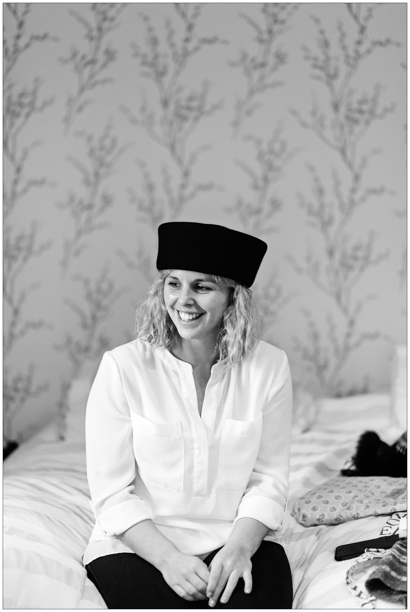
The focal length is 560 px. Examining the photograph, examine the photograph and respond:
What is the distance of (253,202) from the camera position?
10.3 ft

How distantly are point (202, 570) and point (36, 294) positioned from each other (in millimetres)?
2081

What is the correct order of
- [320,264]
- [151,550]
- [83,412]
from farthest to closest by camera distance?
1. [320,264]
2. [83,412]
3. [151,550]

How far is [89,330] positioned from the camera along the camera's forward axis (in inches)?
122

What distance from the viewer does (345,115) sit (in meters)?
3.13

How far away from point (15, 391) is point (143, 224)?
3.74 ft

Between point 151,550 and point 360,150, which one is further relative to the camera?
point 360,150

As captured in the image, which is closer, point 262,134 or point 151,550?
point 151,550

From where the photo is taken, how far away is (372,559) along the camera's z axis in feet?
4.25

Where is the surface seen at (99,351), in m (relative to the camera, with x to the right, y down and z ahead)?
(-0.59, 0.25, 3.11)

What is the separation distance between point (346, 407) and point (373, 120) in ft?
5.24

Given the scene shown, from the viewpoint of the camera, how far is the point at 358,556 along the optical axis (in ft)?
4.54

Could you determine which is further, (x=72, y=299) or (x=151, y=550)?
(x=72, y=299)

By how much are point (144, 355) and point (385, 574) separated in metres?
0.75

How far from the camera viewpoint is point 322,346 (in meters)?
3.22

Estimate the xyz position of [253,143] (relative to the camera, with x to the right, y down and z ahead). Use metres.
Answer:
(0.27, -0.90, 3.11)

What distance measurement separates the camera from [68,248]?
3.02m

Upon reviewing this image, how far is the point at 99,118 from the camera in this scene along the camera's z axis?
3.02 metres

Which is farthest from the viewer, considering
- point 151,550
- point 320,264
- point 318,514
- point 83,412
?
point 320,264

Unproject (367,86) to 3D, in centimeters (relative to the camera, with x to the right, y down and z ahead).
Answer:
(90, -122, 312)

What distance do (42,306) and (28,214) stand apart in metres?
0.49

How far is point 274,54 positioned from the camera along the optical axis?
307 cm

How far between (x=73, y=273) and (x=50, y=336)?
0.36 meters
